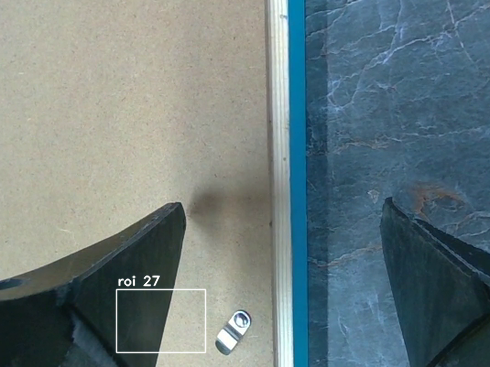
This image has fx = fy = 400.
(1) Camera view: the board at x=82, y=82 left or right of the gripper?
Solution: Left
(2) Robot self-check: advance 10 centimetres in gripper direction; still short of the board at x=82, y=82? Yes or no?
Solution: No
